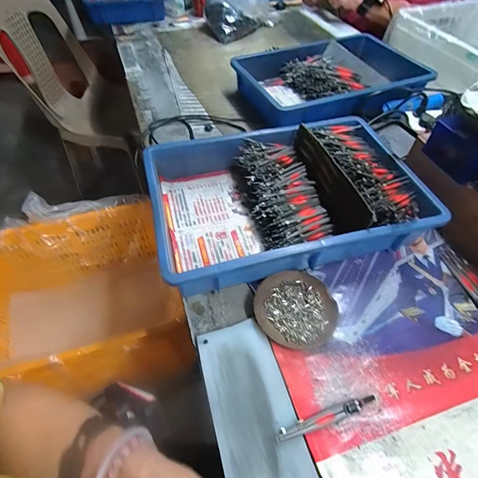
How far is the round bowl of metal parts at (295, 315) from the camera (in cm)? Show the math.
Endpoints: (253, 310), (338, 310)
True span: about 12.1 cm
Apparent span = 338 - 253 = 85 px
Focal length: about 310 px
Depth = focal length * true span / apparent span = 310 * 12.1 / 85 = 44.1 cm
